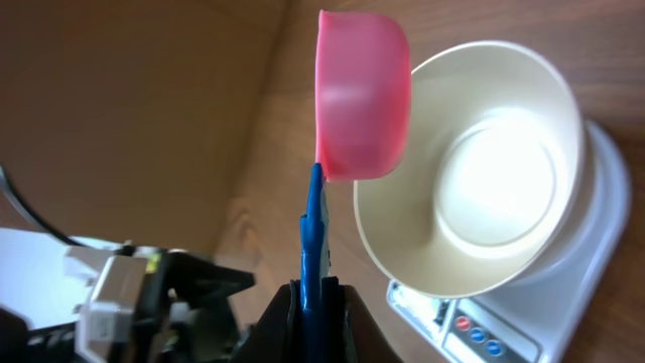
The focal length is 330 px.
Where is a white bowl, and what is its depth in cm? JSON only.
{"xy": [460, 216], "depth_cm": 26.7}
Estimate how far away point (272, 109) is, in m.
0.798
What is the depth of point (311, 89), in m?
0.635
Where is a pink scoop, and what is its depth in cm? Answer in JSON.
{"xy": [364, 79], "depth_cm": 10.8}
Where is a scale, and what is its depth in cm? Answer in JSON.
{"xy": [509, 326], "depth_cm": 23.2}
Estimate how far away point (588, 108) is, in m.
0.235
